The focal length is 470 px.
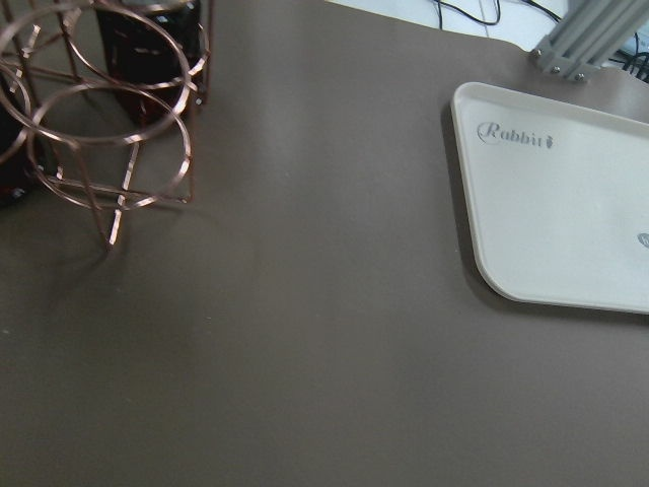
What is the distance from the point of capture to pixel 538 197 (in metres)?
0.439

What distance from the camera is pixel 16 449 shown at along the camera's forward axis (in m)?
0.251

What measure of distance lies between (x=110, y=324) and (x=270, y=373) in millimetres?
104

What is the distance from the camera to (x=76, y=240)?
305 millimetres

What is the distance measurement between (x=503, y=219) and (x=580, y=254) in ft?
0.260

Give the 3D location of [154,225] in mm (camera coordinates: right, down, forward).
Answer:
(-117, -14, 324)

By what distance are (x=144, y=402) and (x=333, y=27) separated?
0.371 m

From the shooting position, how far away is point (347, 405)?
310mm

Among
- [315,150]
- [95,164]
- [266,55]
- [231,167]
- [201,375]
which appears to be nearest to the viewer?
[201,375]

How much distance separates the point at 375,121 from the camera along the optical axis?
16.65 inches

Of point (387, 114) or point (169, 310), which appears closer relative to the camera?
point (169, 310)

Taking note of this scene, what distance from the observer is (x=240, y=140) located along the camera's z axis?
0.373 m

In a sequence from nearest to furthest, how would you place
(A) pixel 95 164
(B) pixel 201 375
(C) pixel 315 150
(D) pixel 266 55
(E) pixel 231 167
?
(B) pixel 201 375
(A) pixel 95 164
(E) pixel 231 167
(C) pixel 315 150
(D) pixel 266 55

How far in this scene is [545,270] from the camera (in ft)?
1.323

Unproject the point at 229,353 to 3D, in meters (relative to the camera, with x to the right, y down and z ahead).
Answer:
(-0.061, 0.069, 0.303)

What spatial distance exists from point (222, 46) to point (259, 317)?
24.3 centimetres

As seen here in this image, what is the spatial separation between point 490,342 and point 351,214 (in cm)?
14.5

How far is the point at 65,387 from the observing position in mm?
269

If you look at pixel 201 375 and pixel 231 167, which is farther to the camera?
pixel 231 167

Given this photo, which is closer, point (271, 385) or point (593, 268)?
point (271, 385)

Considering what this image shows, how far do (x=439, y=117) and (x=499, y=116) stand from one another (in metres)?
0.070

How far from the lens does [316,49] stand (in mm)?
440

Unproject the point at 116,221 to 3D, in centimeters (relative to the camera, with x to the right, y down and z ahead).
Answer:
(-14.0, -1.6, 31.5)
